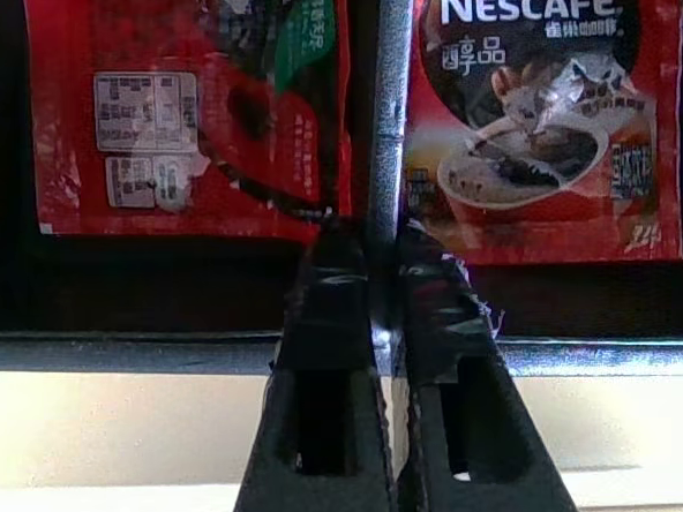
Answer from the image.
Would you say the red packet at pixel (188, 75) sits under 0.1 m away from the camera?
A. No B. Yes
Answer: A. No
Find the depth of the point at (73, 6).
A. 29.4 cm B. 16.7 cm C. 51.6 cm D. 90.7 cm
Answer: B. 16.7 cm
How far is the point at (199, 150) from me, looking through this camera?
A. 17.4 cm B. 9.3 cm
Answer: A. 17.4 cm
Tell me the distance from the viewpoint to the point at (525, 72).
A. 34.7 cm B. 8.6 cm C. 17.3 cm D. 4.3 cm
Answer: C. 17.3 cm
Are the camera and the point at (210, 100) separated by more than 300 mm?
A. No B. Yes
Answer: A. No
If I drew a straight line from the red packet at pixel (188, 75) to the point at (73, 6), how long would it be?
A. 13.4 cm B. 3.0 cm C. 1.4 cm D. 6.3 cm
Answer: B. 3.0 cm
